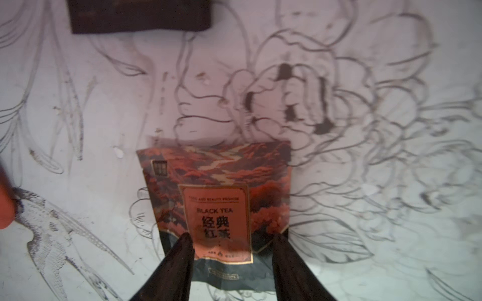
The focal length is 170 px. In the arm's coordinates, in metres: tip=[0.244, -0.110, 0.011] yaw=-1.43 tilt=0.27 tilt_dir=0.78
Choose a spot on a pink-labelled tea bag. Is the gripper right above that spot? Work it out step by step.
Pink-labelled tea bag: pixel (217, 198)
Where the gripper would land: (233, 242)
Offset right in the image ≈ -0.008 m
Offset up in the image ≈ 0.028 m
Image right, in the arm's axes = (cos(yaw), sin(yaw)) = (cos(-1.43), sin(-1.43)) = (0.140, -0.990)
Image up, in the arm's axes = (-sin(yaw), cos(yaw)) = (0.990, 0.140)
Move = offset right × image right + offset up × image up = -0.008 × (0.140, -0.990) + 0.028 × (0.990, 0.140) = (0.027, 0.012) m
Target = tip + move = (0.244, -0.110) + (0.027, 0.012) = (0.271, -0.098) m
Length of the move = √(0.027² + 0.012²) = 0.030 m
Lined up (within 0.02 m)? 0.030 ≥ 0.02, so no
